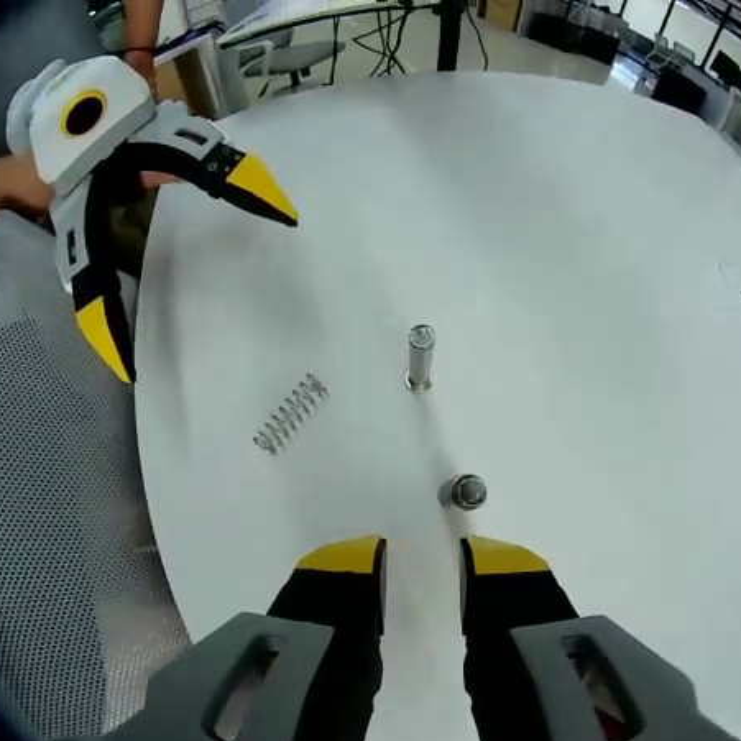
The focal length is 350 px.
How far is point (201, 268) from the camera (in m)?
0.237
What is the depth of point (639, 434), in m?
0.197
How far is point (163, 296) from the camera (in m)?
0.229
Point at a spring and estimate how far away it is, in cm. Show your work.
Pixel: (308, 395)
Opposite edges: (263, 449), (320, 380)
Size in pixels = √((320 - 263)² + (449 - 380)²) = 89 px
Actual size ≈ 5.4 cm
Distance = focal length · actual size / size in pixels = 350 · 5.4 / 89 = 21.2 cm
